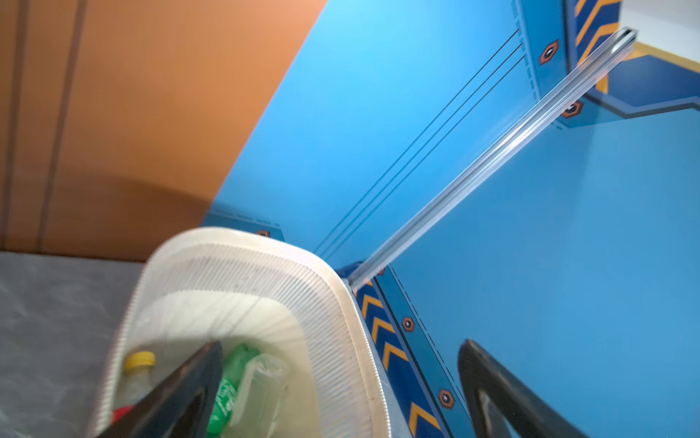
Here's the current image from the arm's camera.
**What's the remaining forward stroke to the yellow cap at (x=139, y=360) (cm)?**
14

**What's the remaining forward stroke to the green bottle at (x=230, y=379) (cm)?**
16

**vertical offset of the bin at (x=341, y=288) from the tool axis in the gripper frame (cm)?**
down: 16

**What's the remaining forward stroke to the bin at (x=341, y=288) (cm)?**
21

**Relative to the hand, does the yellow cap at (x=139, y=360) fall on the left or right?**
left

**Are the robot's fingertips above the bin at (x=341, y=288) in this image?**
no

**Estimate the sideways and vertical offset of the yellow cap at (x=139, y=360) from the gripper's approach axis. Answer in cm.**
left: 25, down: 20

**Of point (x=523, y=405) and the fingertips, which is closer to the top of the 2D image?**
the fingertips

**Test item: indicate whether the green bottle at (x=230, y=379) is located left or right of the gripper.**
left

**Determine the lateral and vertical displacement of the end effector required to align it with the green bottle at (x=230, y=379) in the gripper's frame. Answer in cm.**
left: 16, down: 27

